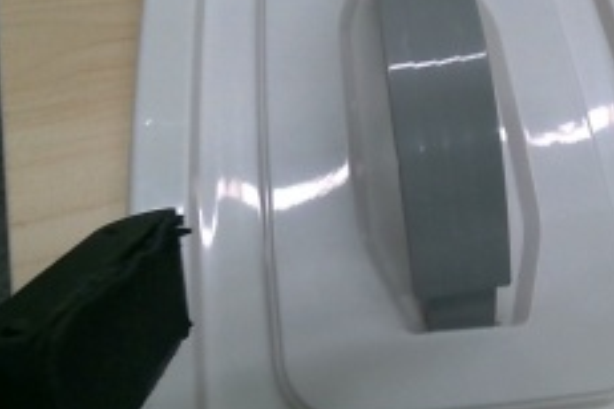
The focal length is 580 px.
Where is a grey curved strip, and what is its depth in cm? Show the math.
Pixel: (442, 91)
Opposite edges: (397, 145), (497, 132)
Apparent size = sqrt((497 - 397)^2 + (145 - 132)^2) = 101 px
True size: about 2.4 cm
Depth = focal length * true size / apparent size = 580 * 2.4 / 101 = 13.8 cm
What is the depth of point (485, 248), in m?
0.14
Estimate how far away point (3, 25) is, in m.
0.18
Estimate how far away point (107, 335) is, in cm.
7.1
